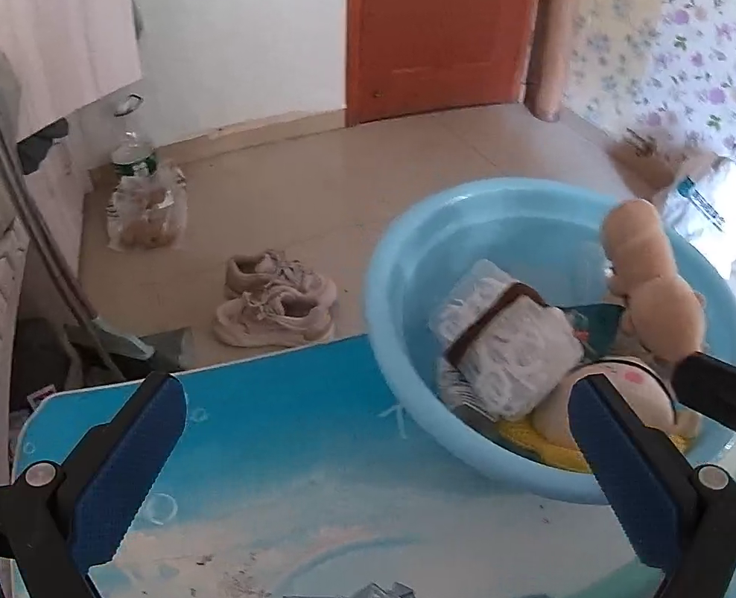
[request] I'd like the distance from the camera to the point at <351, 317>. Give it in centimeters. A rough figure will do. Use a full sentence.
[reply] The point at <351, 317> appears at a camera distance of 106 centimeters.
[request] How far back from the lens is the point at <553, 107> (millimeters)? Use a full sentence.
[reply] Measured from the camera, the point at <553, 107> is 1804 millimeters away.
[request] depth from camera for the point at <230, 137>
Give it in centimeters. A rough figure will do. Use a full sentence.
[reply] The camera is separated from the point at <230, 137> by 151 centimeters.
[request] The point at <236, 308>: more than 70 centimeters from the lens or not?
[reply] Yep
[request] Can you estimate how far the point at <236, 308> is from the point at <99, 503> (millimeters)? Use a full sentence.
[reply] A straight line from the point at <99, 503> to the point at <236, 308> would be 960 millimeters long.
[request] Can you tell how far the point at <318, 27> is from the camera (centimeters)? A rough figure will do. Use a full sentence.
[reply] The distance between the lens and the point at <318, 27> is 137 centimeters.
